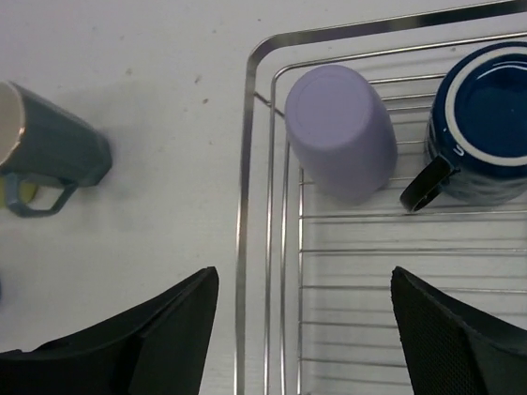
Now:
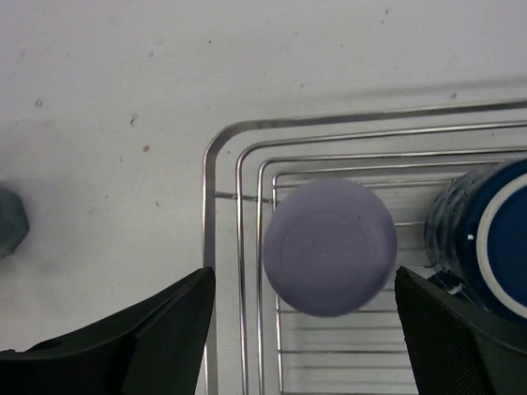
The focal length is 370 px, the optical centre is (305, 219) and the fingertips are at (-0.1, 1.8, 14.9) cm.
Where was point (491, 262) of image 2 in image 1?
[461, 129]
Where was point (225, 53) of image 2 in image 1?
[271, 27]
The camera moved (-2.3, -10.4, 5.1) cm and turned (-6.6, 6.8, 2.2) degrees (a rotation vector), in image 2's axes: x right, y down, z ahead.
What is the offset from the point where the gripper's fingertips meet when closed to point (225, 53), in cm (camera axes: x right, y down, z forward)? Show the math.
Match in image 1: (271, 27)
Lens distortion: small
Corrected for the turn = (271, 27) rotated by (6.6, -6.8, -2.2) degrees = (213, -33)
Shift in y = -33 - 53 = -86 px
Pixels from centre = -33 - 219 = -252 px
Depth = (focal length · move down - pixels from centre · move ahead) / shift = (370 · (-10.4) - (-252) · 5.1) / (-86) = (-3848 - (-1285.2)) / (-86) = -2562.8 / (-86) = 29.8 cm
Right of the camera = (x - centre x) · depth / focal length = (225 - 305) · 29.8 / 370 = -6.4 cm
Down from the camera = (y - centre y) · depth / focal length = (53 - 219) · 29.8 / 370 = -13.4 cm
Offset = (right, down, depth) - fingertips = (-6.4, -13.4, 29.8) - (-0.1, 1.8, 14.9) = (-6.3, -15.2, 14.9) cm
Would closing now pinch that exact spot? no
